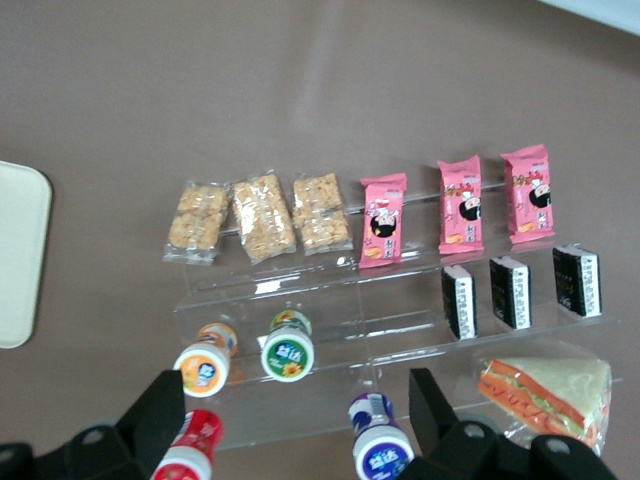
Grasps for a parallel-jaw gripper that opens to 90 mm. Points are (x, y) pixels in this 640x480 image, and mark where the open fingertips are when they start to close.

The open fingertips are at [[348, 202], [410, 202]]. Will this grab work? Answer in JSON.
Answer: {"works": true}

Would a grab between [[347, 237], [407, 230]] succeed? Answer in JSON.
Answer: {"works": true}

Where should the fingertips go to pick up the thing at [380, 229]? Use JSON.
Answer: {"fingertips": [[353, 228], [402, 225]]}

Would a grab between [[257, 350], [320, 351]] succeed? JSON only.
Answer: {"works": true}

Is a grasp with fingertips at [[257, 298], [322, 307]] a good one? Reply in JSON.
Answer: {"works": false, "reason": "misses"}

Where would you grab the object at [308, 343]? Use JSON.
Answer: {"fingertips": [[255, 341], [322, 350]]}

